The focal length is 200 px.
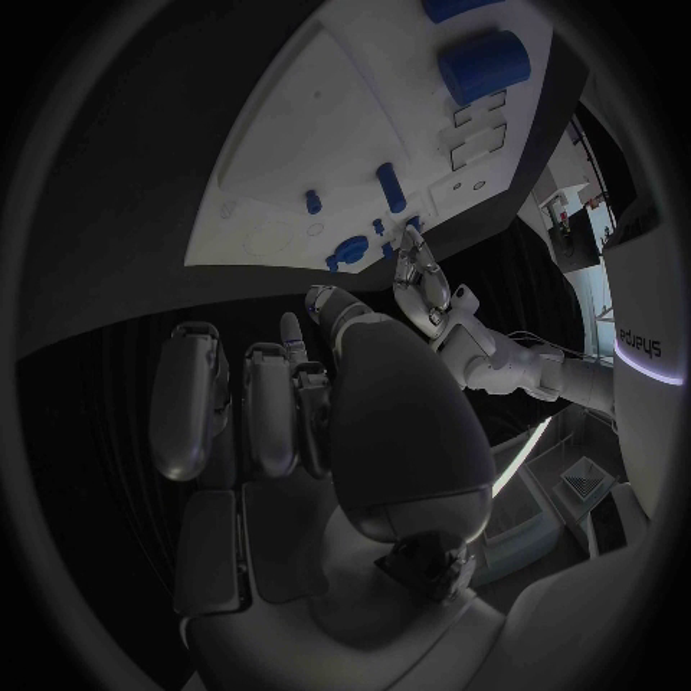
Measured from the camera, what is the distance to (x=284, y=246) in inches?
9.53

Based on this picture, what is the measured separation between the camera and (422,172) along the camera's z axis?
186 mm

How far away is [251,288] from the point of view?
0.320 meters

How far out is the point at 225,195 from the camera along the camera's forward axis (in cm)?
12.5

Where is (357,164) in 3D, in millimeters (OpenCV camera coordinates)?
(14, -123, 138)

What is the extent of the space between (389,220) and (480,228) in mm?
393

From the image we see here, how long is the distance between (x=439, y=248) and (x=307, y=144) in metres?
0.548

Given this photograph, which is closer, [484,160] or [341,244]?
[484,160]

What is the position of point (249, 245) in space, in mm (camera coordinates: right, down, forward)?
(-110, -95, 205)

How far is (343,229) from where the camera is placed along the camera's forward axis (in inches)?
10.30

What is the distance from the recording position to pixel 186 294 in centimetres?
22.8

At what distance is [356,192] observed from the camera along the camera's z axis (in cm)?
17.1

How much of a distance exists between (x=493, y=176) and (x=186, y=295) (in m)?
0.490

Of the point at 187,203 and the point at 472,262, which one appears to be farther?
the point at 472,262

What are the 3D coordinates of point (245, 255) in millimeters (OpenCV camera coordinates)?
(-122, -91, 218)

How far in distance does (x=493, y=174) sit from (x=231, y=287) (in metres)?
0.439

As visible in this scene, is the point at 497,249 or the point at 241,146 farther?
the point at 497,249

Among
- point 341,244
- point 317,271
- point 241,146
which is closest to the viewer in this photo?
point 241,146

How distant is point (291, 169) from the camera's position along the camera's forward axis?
0.392ft

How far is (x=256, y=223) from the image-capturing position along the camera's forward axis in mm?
178

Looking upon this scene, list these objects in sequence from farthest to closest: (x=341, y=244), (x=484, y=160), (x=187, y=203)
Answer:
(x=341, y=244), (x=484, y=160), (x=187, y=203)

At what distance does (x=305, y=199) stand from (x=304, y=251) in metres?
0.122

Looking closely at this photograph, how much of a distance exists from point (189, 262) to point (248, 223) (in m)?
0.082
